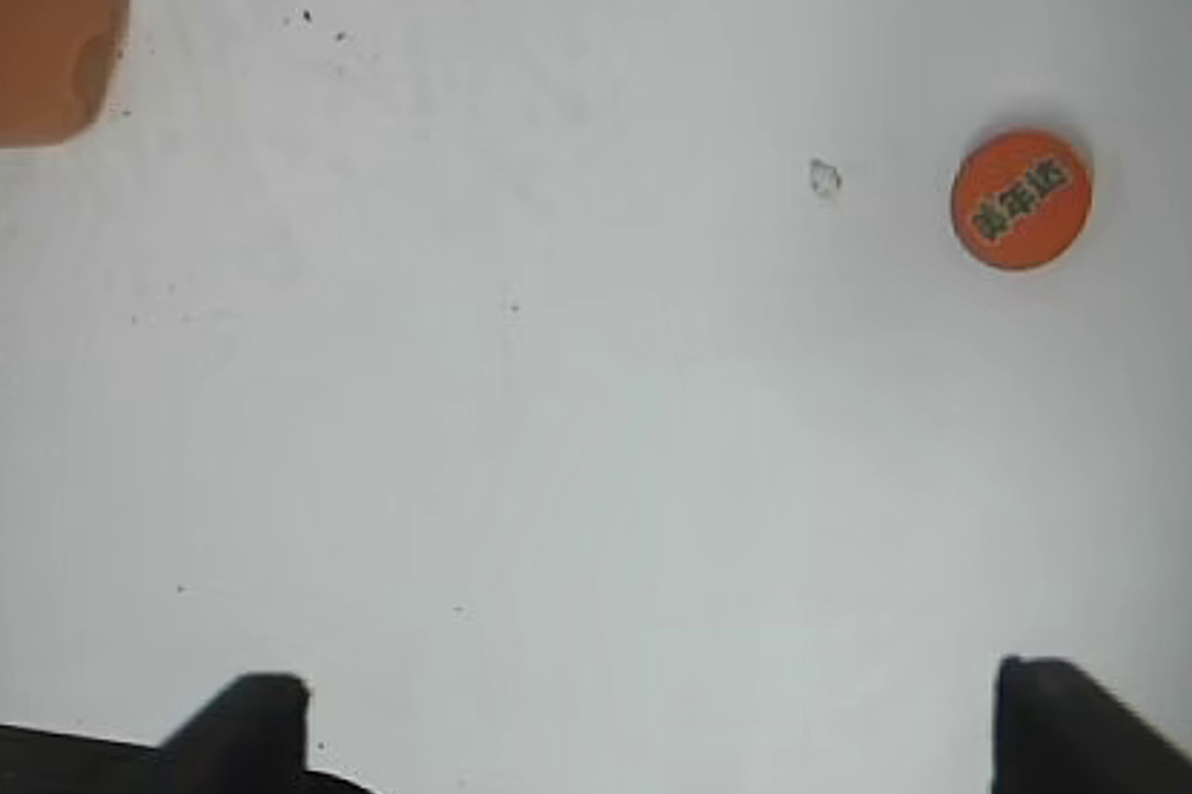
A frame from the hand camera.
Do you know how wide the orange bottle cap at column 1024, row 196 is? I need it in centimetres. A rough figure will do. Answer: About 3 cm.
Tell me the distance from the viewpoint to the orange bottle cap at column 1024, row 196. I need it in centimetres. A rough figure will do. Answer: About 30 cm.
